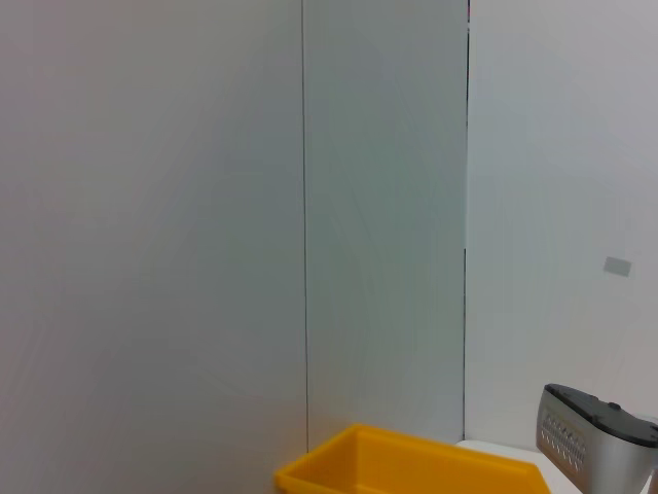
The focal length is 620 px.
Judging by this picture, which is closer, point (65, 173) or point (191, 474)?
point (65, 173)

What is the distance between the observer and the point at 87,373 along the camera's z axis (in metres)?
0.368

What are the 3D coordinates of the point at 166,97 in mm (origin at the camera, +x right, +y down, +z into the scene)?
(-101, -98, 407)

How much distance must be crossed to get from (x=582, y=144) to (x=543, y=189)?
7.3cm

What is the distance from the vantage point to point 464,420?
926 millimetres

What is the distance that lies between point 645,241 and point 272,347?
1.730ft

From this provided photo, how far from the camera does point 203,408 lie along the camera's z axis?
17.80 inches

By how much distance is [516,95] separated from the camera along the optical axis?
0.834m

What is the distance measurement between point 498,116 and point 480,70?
2.64 inches

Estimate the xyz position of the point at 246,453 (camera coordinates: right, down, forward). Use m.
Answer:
(-0.060, 0.161, 0.497)

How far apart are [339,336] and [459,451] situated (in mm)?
153

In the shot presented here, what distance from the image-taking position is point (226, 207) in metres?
0.461

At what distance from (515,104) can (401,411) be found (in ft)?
1.402

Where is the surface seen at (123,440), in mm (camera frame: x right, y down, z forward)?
(-123, 119, 393)

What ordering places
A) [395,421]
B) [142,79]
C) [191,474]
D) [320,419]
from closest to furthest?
[142,79] → [191,474] → [320,419] → [395,421]

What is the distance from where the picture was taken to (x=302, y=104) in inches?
21.16

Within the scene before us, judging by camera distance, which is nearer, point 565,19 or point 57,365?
point 57,365

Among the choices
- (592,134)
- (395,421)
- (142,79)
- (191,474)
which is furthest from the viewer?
(592,134)

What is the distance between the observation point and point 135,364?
0.397 metres

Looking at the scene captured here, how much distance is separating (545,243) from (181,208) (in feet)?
1.893

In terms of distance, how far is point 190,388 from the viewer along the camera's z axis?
440 millimetres

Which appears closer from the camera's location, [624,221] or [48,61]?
[48,61]

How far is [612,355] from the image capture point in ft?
2.696
